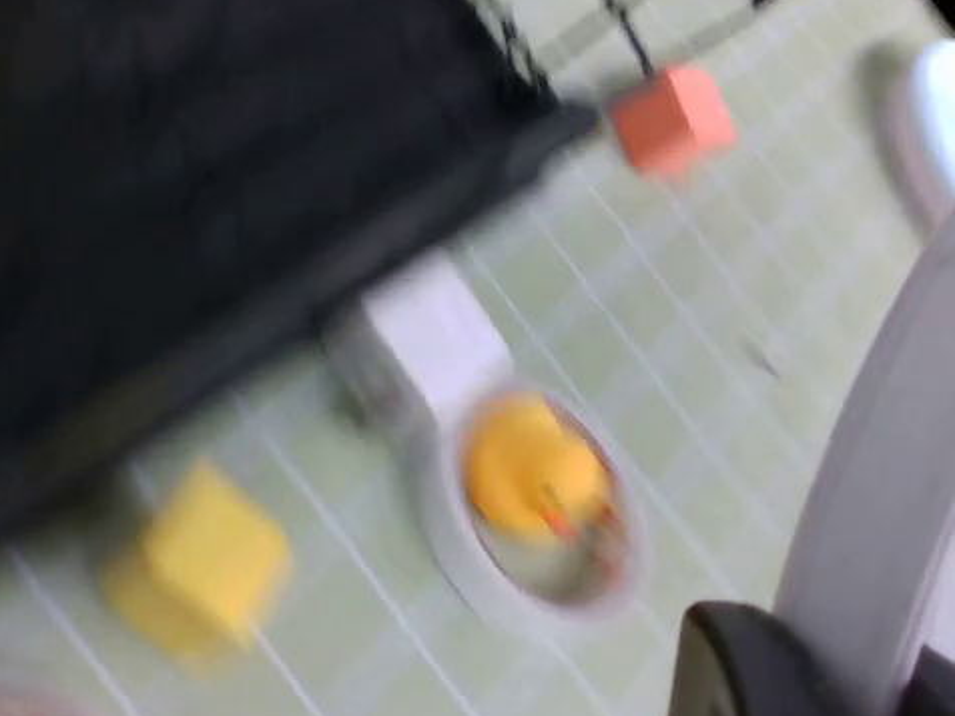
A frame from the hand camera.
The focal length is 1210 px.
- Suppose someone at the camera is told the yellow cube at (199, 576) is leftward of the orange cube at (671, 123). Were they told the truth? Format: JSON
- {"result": "yes"}
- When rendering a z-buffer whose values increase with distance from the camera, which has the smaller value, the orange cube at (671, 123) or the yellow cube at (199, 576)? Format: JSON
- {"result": "the yellow cube"}
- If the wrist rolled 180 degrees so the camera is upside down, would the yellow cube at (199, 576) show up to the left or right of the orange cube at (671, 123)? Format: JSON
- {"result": "right"}
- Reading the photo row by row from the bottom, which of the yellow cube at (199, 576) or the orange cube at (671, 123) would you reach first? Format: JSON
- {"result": "the yellow cube"}
